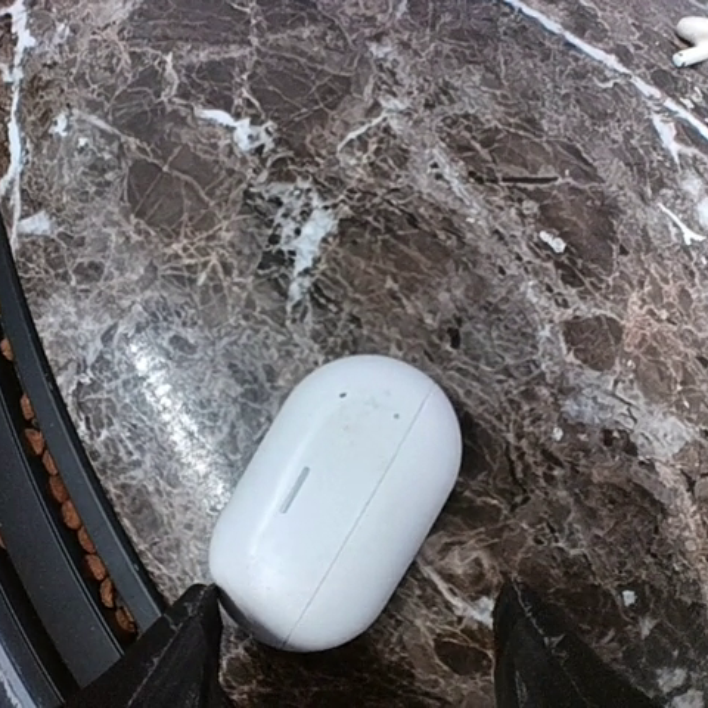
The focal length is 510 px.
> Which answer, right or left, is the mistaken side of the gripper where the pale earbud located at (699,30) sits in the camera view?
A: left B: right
A
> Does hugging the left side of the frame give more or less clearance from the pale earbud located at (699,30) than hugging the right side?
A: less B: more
B
